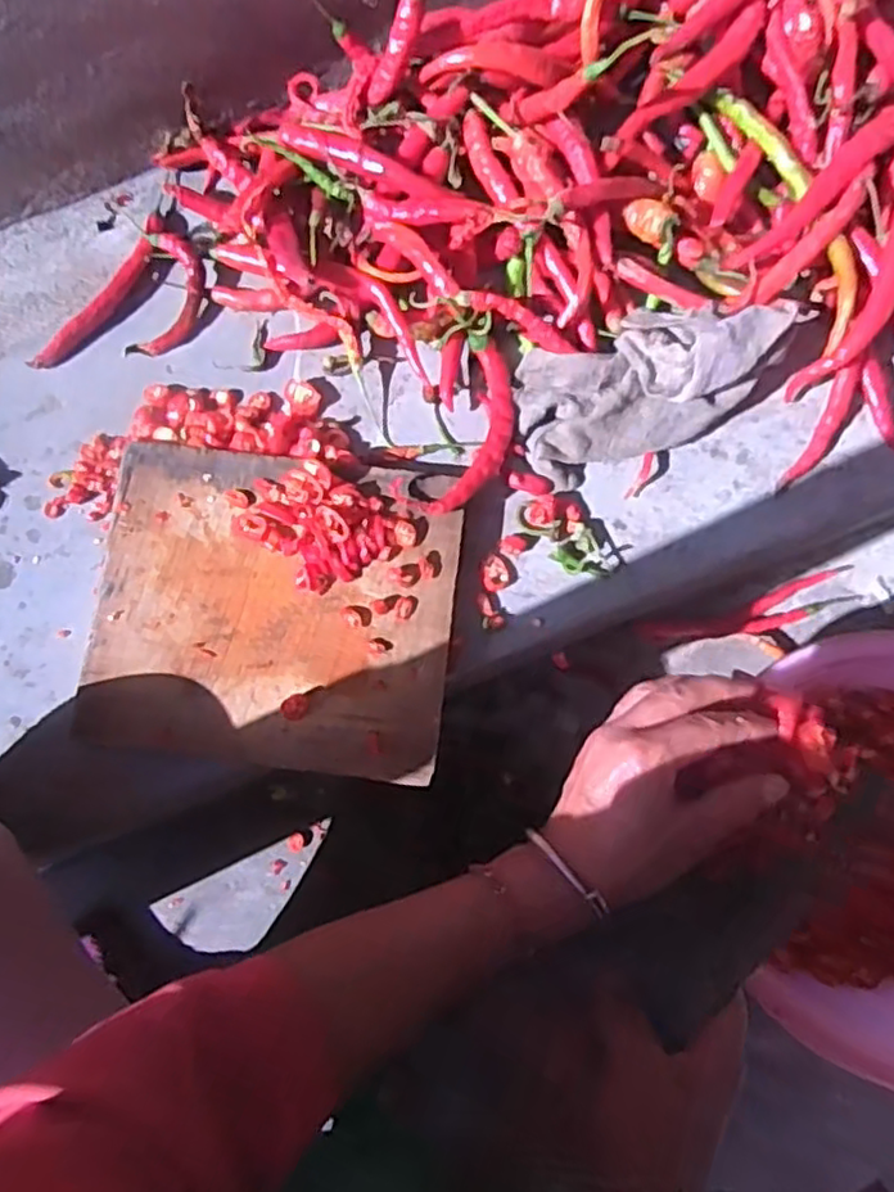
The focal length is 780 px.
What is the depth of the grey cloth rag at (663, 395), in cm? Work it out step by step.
Opposite edges: (518, 430), (811, 318)
True size ~ 21.1 cm
Size in the image = sqrt((811 - 518)**2 + (430 - 318)**2) = 314 px
Depth = focal length * true size / size in the image = 780 * 21.1 / 314 = 52.4 cm
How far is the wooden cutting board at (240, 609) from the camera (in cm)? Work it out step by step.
Opposite edges: (95, 592), (451, 642)
True size ~ 24.1 cm
Size in the image = sqrt((451 - 95)**2 + (642 - 592)**2) = 359 px
Depth = focal length * true size / size in the image = 780 * 24.1 / 359 = 52.4 cm
